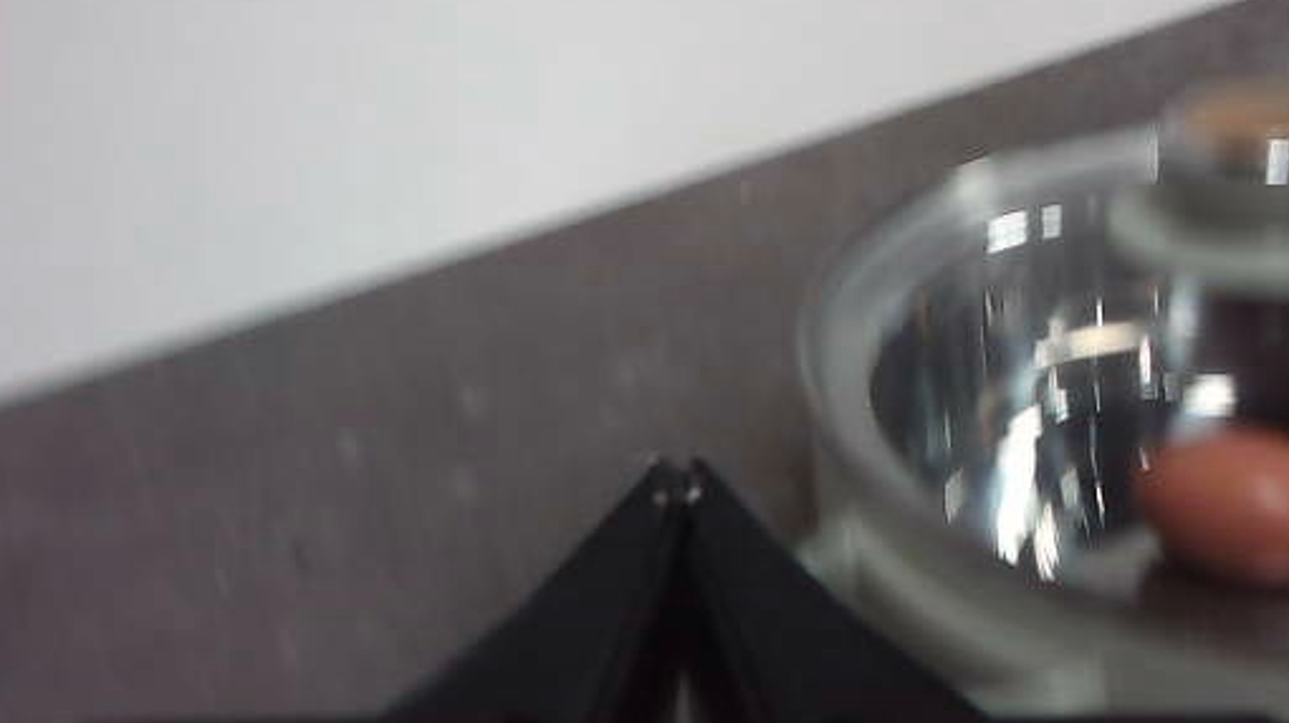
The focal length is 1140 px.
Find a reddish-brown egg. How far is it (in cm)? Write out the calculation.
Location: (1249, 506)
Edge pixels: (1248, 425), (1248, 585)
Size in pixels = 585 - 425 = 160 px
True size: about 4.4 cm
Depth = focal length * true size / size in pixels = 1140 * 4.4 / 160 = 31.4 cm
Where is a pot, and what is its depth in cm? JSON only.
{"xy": [860, 557], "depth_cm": 27.1}
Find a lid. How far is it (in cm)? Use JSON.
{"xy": [1254, 155], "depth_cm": 26.2}
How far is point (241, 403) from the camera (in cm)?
62.8
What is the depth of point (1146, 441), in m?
0.41
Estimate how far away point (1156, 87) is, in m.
0.80
